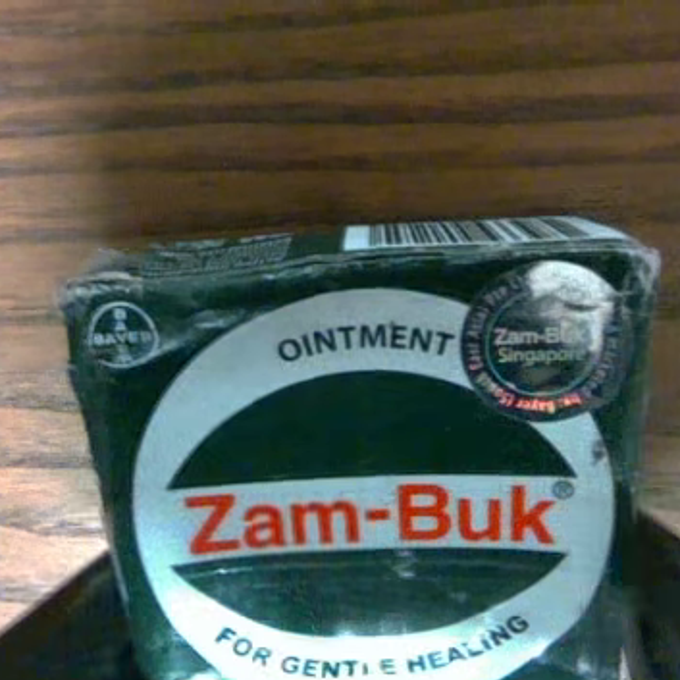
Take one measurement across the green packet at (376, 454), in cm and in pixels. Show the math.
True span ≈ 6.0 cm
Edges: (93, 454), (638, 454)
Apparent span = 638 - 93 = 545 px
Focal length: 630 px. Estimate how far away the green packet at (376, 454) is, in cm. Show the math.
Distance = focal length · true span / apparent span = 630 · 6.0 / 545 = 6.9 cm
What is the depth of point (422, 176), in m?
0.084
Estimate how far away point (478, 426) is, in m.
0.066
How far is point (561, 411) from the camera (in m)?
0.066
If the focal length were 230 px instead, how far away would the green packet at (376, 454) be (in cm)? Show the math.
Distance = focal length · true span / apparent span = 230 · 6.0 / 545 = 2.5 cm
